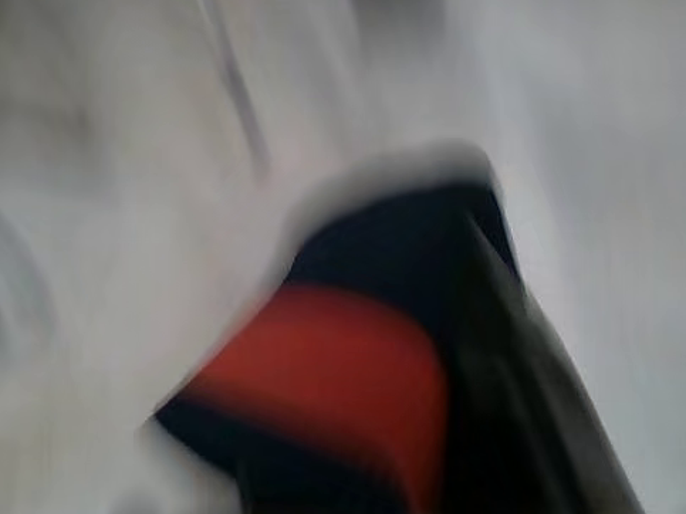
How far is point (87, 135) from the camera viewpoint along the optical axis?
0.851 meters

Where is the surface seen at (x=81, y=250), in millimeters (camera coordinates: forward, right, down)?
(810, -377, -9)

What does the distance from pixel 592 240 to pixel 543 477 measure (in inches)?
25.85

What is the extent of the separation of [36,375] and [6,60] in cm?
52.9

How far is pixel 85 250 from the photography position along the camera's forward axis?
80.8 cm

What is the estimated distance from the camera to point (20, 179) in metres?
0.852

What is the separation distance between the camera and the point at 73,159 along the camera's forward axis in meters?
0.846

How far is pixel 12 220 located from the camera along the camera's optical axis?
838 millimetres

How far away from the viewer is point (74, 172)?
840mm

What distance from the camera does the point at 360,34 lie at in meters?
0.819

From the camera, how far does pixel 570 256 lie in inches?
26.84

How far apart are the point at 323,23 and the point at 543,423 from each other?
33.01 inches

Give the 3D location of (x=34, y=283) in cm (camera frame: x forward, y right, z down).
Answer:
(80.9, -44.6, 3.9)

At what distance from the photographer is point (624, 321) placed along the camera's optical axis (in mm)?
659

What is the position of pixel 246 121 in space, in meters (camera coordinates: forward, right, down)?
(0.812, -0.139, -0.195)

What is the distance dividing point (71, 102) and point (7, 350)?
38.5 centimetres

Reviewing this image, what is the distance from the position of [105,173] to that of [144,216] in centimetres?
9.9

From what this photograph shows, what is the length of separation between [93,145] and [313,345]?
86.6 centimetres
